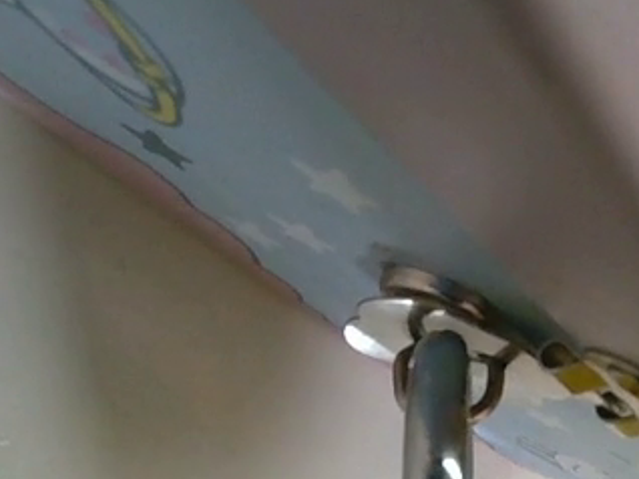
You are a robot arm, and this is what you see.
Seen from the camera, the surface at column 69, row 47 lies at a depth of 7.1cm.
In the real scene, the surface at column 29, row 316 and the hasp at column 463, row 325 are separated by 4.9cm, point to point.
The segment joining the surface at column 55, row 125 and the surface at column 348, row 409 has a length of 5.9cm.
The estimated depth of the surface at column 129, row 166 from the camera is 9.2cm.
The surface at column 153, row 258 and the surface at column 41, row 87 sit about 2.5cm from each other.
